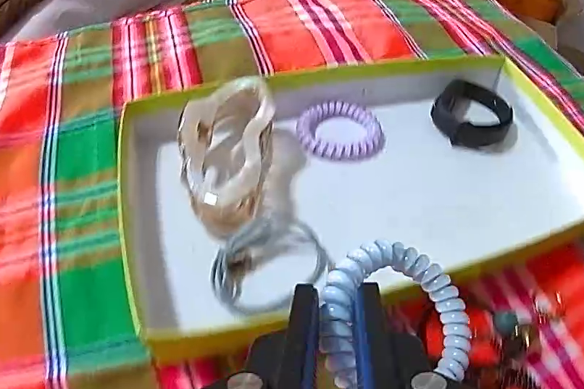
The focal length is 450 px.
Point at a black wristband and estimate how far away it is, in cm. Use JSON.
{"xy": [467, 132], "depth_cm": 27.9}
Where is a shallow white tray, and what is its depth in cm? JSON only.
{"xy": [523, 195], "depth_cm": 26.7}
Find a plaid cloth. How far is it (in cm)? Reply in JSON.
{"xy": [12, 335], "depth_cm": 16.7}
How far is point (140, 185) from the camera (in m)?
0.233
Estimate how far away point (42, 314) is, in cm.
17.9
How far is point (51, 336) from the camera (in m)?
0.172
